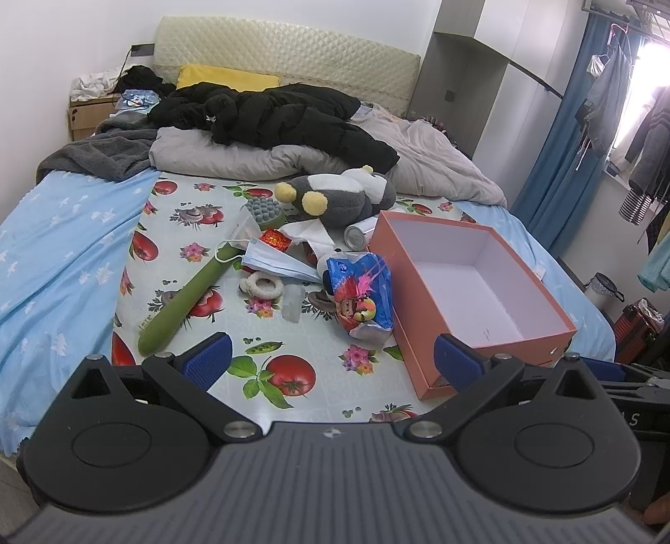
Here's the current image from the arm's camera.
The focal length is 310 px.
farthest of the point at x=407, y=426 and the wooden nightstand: the wooden nightstand
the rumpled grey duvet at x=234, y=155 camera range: 832 mm
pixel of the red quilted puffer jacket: not in this picture
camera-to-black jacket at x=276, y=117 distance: 863 mm
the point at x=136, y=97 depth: 1303 mm
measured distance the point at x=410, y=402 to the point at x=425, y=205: 733 mm
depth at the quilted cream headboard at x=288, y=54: 1692 mm
